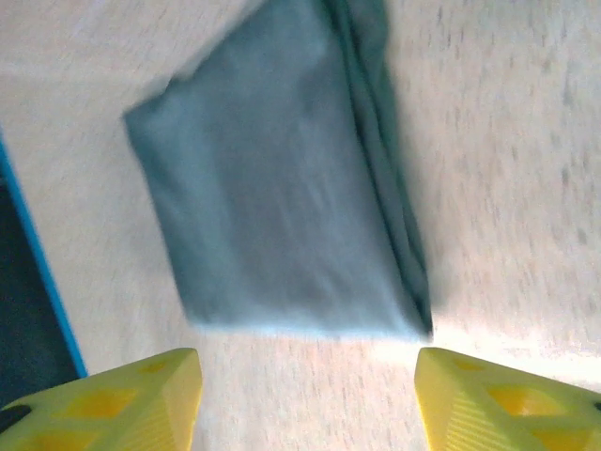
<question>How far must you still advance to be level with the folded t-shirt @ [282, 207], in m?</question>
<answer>0.15</answer>
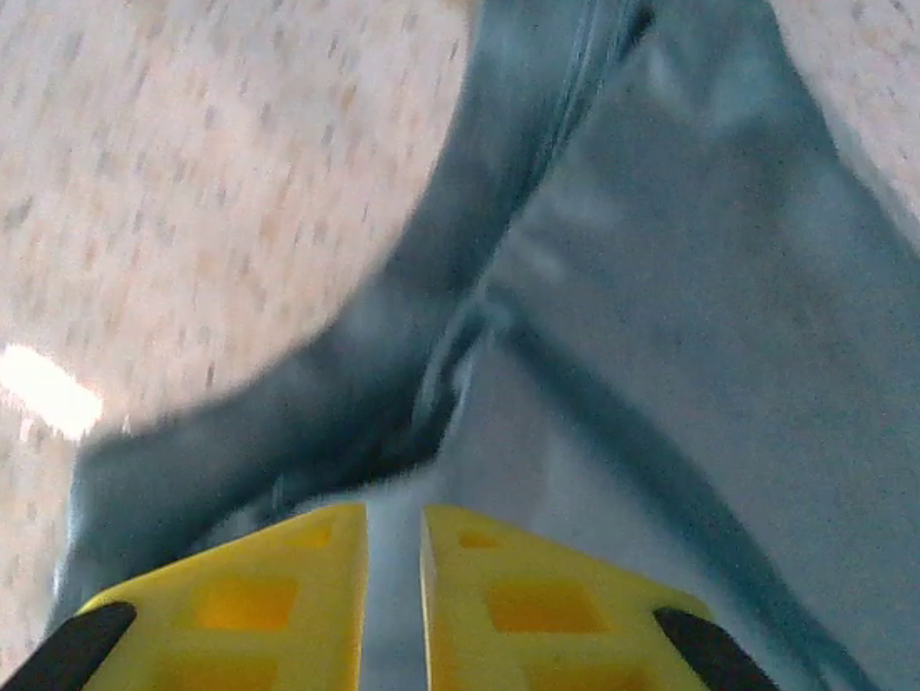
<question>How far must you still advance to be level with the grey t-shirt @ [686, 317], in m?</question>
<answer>0.09</answer>
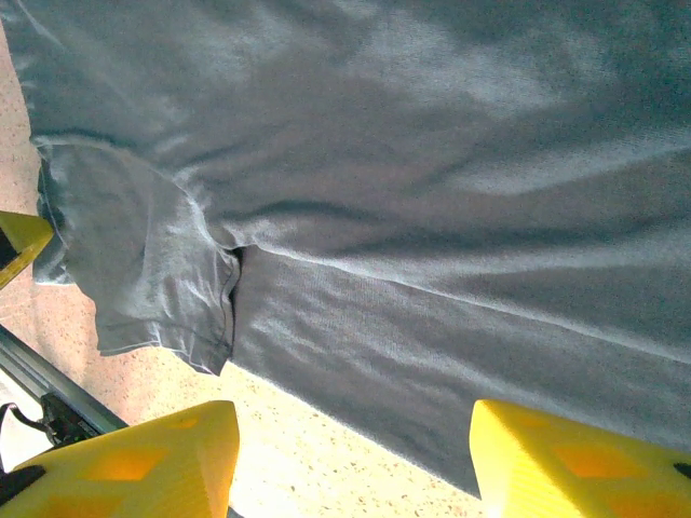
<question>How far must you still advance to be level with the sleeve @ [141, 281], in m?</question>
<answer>0.23</answer>
